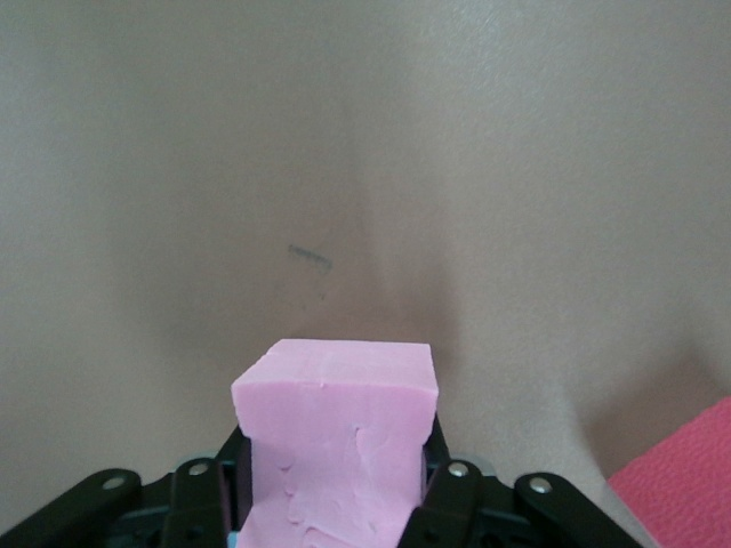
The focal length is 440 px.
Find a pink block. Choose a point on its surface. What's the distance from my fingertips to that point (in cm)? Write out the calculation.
Where the fingertips would meet: at (341, 446), depth ≈ 16.4 cm
Pink block: at (336, 413), depth ≈ 13.2 cm
Forward = object depth - fingertip depth = 13.2 - 16.4 = -3.2 cm
Right of the fingertips ≈ 0.1 cm
Down from the fingertips ≈ -2.2 cm
Straight-line distance = √(forward² + right² + down²) = √((-3.2)² + 0.1² + (-2.2)²) = 3.9 cm
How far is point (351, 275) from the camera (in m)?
0.18
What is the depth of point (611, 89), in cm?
17.1
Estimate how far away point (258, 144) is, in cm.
18.7
